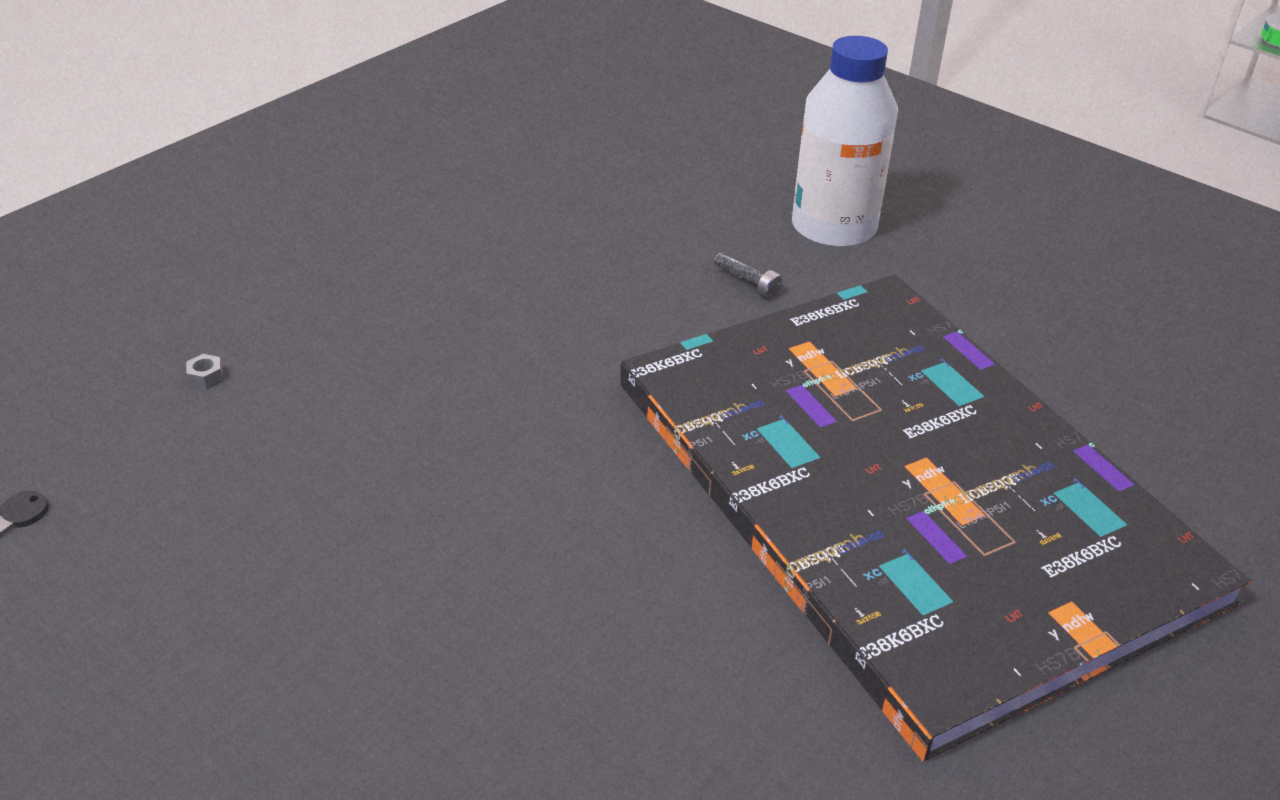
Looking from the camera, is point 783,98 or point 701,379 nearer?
point 701,379

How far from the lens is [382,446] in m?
0.612

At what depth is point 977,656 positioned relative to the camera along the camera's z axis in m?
0.507

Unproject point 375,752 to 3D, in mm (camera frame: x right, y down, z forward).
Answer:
(-99, 132, 484)

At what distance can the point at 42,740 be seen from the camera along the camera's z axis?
48.4 centimetres

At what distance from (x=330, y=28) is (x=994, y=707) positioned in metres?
2.291

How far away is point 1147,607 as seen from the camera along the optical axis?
52.8 centimetres

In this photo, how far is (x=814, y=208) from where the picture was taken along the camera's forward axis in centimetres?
74.2

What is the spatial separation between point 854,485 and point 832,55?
0.256 meters

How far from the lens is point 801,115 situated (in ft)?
2.854

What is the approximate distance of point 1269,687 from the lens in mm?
518

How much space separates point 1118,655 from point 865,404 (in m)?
0.164

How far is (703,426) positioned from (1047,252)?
10.74 inches

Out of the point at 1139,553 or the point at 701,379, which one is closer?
the point at 1139,553

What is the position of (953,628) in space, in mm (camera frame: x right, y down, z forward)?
(126, 92, 517)

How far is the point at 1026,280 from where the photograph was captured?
73.0 centimetres

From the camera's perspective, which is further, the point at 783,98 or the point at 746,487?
the point at 783,98
